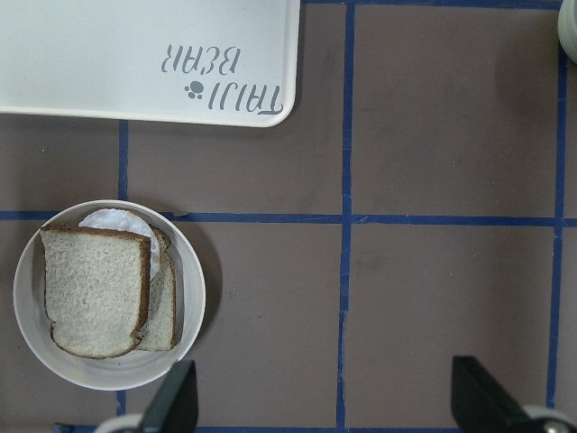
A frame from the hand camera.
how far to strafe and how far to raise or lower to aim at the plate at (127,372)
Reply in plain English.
The alignment correction needed for the plate at (127,372) in the gripper frame is 19.1 centimeters to the left and 14.4 centimeters down.

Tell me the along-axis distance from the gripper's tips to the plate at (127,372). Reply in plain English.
The forward distance from the fingertips along the approach axis to the plate at (127,372) is 28.2 centimeters.

